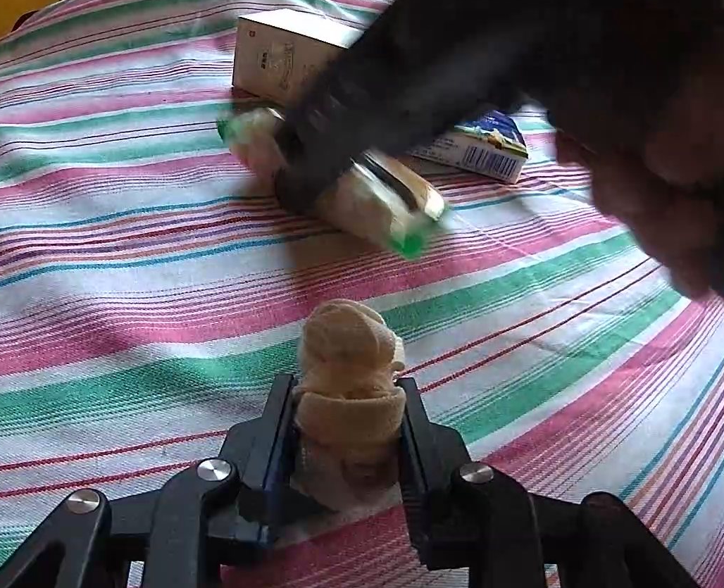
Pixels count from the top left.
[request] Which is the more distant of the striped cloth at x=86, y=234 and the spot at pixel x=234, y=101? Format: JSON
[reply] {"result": "spot at pixel x=234, y=101"}
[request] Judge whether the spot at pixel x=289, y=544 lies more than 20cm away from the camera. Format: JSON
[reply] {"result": false}
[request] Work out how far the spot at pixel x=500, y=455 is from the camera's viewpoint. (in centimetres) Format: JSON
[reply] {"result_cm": 12.5}
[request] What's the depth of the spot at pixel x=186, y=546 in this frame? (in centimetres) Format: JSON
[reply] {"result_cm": 5.4}
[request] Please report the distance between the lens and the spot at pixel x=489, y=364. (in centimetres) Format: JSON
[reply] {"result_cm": 14.9}
